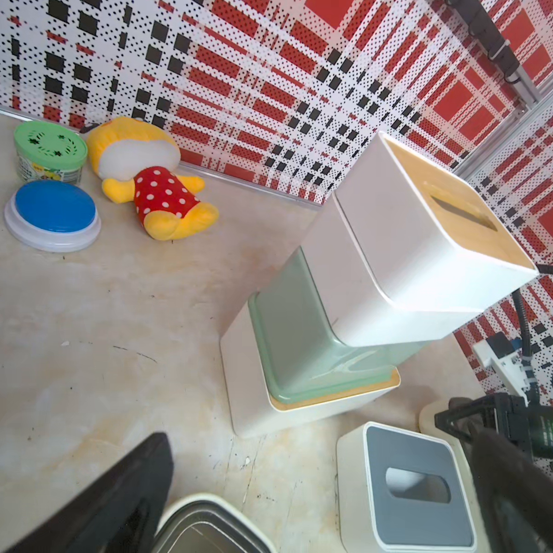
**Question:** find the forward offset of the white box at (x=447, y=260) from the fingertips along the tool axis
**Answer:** 5in

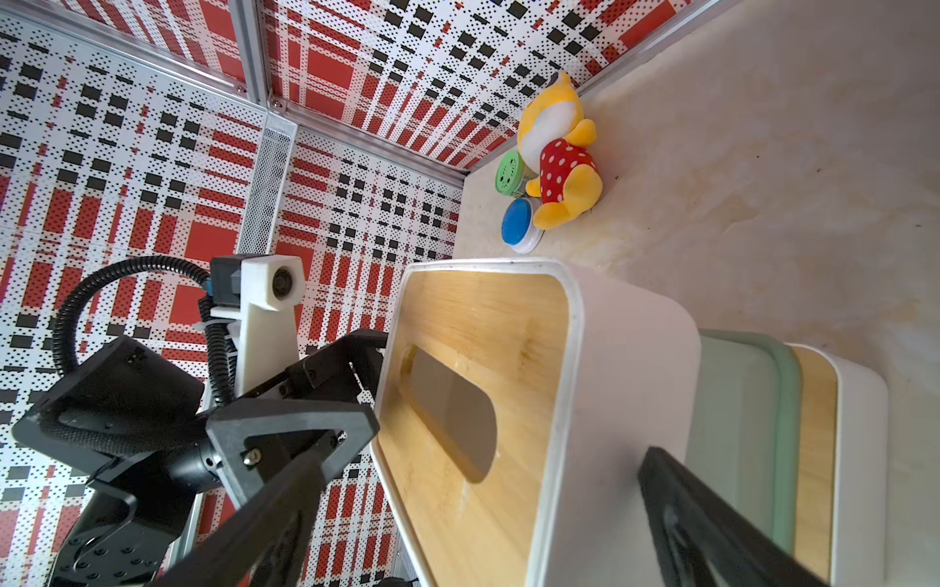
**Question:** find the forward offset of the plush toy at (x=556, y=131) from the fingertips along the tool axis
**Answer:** 16in

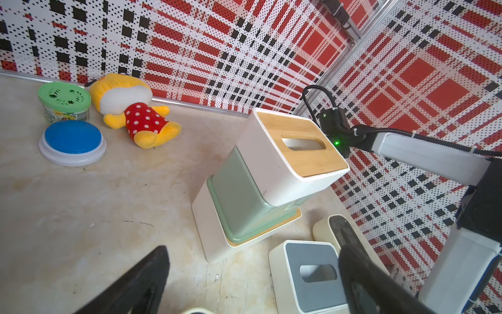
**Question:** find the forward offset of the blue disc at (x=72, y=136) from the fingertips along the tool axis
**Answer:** 9in

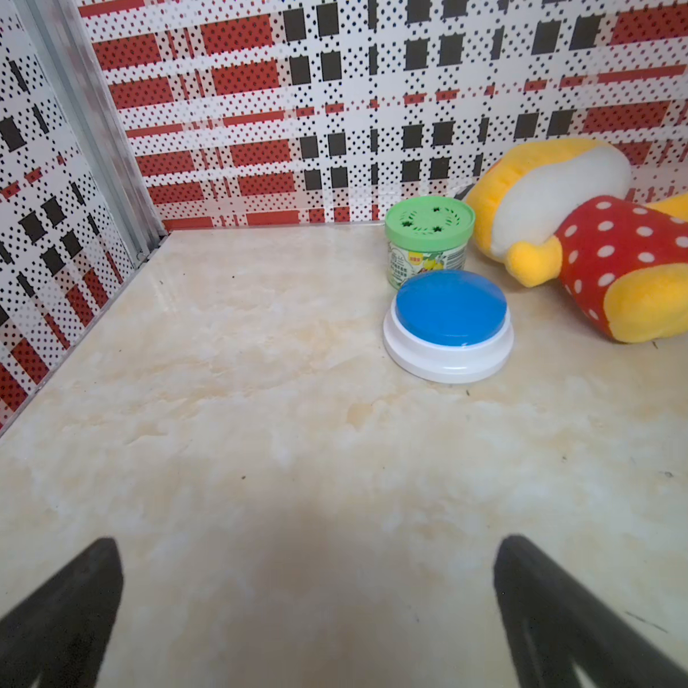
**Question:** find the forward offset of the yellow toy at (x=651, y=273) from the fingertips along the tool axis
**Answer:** 6in

